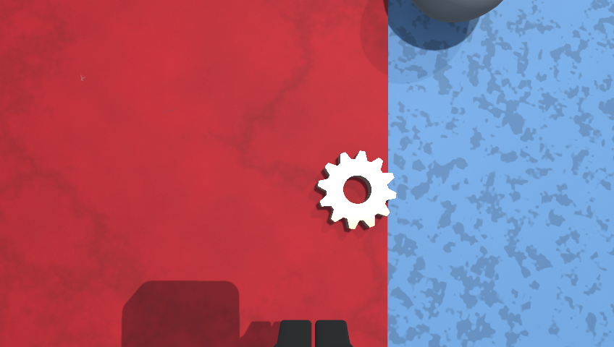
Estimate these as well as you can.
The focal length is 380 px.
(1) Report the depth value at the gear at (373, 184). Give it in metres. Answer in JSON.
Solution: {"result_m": 0.191}
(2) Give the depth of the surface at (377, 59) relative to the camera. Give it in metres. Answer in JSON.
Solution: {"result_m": 0.208}
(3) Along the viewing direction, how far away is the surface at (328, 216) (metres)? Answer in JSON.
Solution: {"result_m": 0.196}
